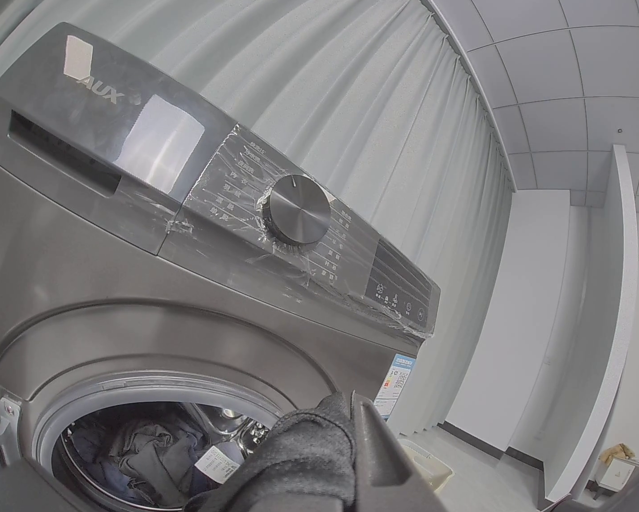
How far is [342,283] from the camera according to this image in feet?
0.742

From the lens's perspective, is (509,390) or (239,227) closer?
(239,227)

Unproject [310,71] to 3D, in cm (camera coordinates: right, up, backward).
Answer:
(-5.0, 70.8, -76.5)

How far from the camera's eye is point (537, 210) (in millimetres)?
1974

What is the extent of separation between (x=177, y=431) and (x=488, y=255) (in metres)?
2.378

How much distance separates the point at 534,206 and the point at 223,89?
3115 millimetres

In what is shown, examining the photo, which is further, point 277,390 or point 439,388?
point 439,388

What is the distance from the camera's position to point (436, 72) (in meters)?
1.206

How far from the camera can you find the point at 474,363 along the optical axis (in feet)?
6.004

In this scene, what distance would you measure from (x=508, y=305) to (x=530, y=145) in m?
1.683

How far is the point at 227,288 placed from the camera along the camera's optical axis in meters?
0.177

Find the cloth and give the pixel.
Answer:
[298,460]

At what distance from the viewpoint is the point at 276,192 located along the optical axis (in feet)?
0.583

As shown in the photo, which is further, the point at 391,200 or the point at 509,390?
the point at 509,390

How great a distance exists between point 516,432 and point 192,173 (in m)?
2.780

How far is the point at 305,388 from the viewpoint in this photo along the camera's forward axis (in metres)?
0.234

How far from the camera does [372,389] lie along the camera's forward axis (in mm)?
282

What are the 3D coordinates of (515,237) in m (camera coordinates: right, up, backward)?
(2.165, 0.250, -2.056)
